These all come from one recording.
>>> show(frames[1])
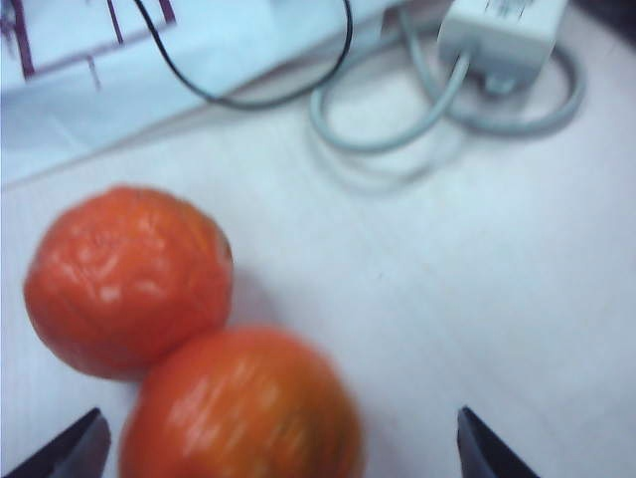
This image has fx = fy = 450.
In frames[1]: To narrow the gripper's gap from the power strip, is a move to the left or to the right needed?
right
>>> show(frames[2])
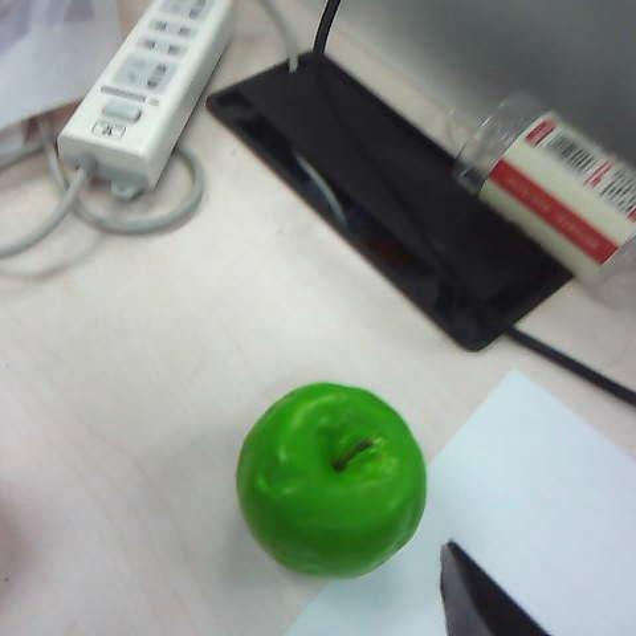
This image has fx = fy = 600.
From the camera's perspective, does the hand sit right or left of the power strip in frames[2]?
right
